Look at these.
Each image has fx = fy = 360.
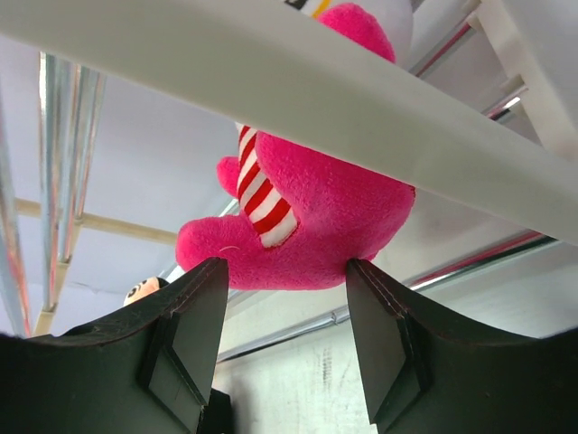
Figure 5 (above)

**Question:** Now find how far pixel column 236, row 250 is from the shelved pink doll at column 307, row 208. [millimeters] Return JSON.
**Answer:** {"answer_mm": 39}

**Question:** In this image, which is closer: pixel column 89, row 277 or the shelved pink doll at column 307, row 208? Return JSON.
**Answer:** {"answer": "shelved pink doll at column 307, row 208"}

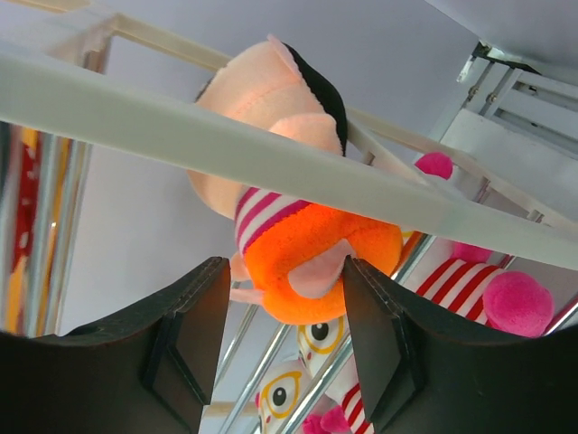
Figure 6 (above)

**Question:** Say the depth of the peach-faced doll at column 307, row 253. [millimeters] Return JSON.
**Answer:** {"answer_mm": 155}

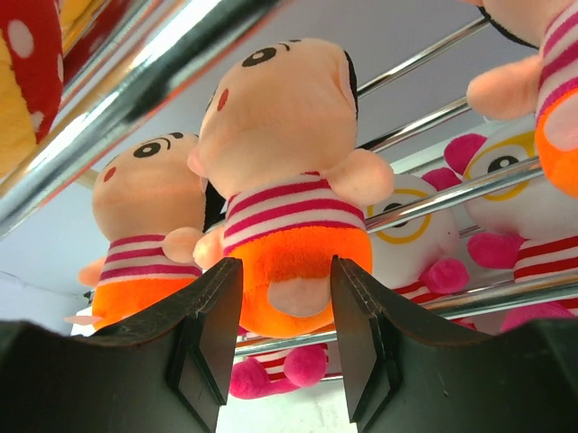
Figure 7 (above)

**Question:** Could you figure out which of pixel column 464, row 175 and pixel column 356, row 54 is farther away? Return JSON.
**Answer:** {"answer": "pixel column 356, row 54"}

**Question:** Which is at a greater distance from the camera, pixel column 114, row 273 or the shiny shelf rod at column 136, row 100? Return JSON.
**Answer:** {"answer": "pixel column 114, row 273"}

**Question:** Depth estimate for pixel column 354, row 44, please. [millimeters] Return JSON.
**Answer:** {"answer_mm": 336}

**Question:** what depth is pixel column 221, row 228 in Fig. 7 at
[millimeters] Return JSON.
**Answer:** {"answer_mm": 200}

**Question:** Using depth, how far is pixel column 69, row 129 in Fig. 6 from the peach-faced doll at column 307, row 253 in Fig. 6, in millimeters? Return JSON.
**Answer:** {"answer_mm": 99}

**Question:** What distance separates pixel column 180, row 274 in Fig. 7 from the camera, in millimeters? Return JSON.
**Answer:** {"answer_mm": 243}

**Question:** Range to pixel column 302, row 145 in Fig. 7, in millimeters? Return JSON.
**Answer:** {"answer_mm": 176}

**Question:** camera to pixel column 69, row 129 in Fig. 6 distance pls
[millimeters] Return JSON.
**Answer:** {"answer_mm": 97}

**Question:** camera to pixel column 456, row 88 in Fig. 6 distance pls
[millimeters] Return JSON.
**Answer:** {"answer_mm": 426}

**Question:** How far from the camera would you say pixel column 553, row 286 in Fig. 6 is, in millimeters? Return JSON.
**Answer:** {"answer_mm": 242}

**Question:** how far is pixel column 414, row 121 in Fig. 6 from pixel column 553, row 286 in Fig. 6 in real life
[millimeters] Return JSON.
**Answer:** {"answer_mm": 258}

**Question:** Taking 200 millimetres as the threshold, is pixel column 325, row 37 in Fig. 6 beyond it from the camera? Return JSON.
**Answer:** {"answer": true}

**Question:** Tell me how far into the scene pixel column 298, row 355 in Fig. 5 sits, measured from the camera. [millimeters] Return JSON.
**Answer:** {"answer_mm": 285}

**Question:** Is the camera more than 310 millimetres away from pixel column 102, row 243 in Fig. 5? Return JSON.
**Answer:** {"answer": true}

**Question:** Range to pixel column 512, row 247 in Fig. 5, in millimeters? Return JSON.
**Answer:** {"answer_mm": 135}

